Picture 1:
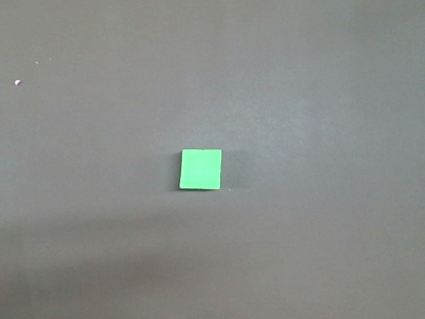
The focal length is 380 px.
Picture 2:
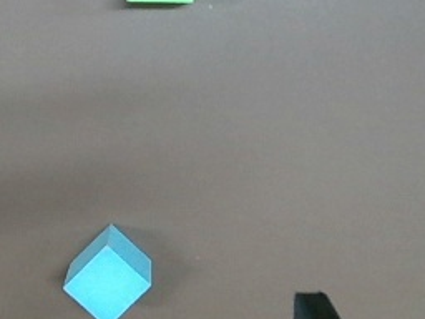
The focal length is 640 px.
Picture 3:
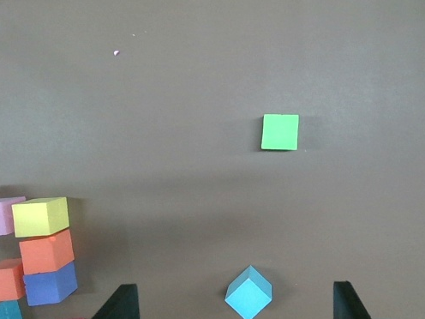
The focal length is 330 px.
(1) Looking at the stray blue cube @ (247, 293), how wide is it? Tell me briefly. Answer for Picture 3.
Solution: Just about 8.1 cm.
